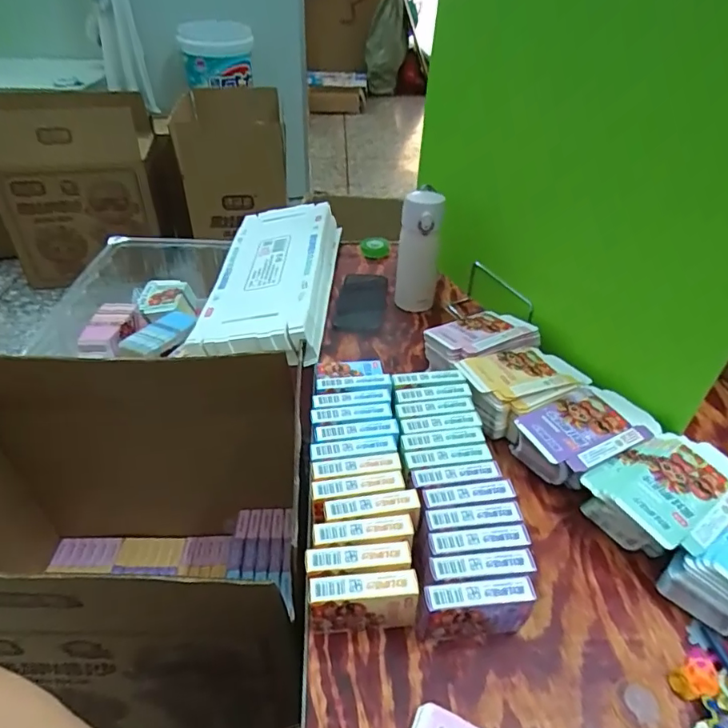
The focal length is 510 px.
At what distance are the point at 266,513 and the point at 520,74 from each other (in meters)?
0.895

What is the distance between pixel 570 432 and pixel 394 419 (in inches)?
7.79

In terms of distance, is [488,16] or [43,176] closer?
[488,16]

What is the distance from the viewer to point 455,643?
45.8 cm

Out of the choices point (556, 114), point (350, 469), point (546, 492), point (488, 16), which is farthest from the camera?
point (556, 114)

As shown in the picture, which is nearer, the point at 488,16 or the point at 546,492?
the point at 546,492

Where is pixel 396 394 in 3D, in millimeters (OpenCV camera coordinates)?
(38, 36, 605)

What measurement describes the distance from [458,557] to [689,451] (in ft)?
0.929

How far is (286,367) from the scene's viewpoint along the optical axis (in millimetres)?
738

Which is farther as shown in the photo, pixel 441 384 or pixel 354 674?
pixel 441 384

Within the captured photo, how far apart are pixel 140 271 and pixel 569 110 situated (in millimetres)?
930

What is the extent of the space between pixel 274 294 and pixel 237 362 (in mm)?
153

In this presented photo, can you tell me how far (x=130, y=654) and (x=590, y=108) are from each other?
1.120 meters

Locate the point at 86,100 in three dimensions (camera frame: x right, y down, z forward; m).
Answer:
(-0.947, -0.901, 1.742)

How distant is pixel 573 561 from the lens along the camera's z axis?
52.2 cm

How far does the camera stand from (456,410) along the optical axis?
58.6cm

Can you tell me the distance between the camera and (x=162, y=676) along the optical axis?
2.305ft

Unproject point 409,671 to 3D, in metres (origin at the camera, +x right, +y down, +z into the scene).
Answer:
(0.039, 0.263, 0.436)

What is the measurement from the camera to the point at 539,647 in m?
0.455

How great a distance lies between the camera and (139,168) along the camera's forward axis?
174.0cm

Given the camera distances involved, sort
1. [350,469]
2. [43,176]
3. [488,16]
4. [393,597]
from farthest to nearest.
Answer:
[43,176], [488,16], [350,469], [393,597]

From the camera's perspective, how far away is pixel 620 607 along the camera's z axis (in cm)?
48.7

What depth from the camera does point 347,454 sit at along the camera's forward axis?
53.6cm
